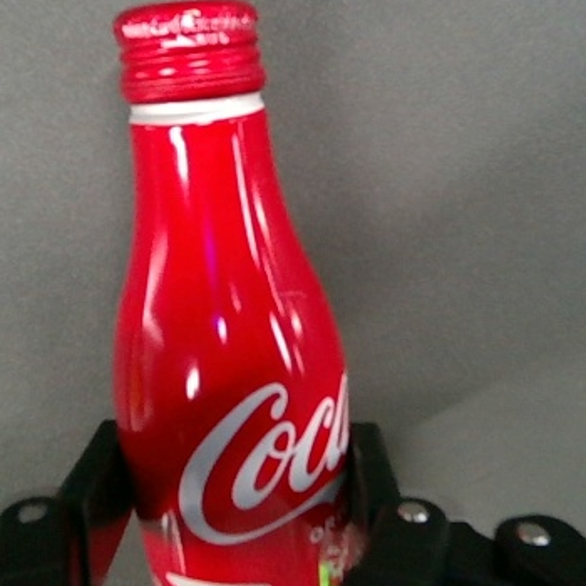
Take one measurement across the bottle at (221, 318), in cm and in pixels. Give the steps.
Actual size ≈ 4.3 cm
Edges: (117, 327), (331, 310)
Size in pixels = sqrt((331 - 117)^2 + (327 - 310)^2) = 215 px
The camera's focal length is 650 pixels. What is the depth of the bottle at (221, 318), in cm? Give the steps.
Distance from the camera = focal length * actual size / size in pixels = 650 * 4.3 / 215 = 13.0 cm
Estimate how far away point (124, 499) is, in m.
0.142
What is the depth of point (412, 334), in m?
0.165
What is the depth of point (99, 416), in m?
0.167
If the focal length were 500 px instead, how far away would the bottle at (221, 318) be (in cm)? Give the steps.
Distance from the camera = focal length * actual size / size in pixels = 500 * 4.3 / 215 = 10.0 cm
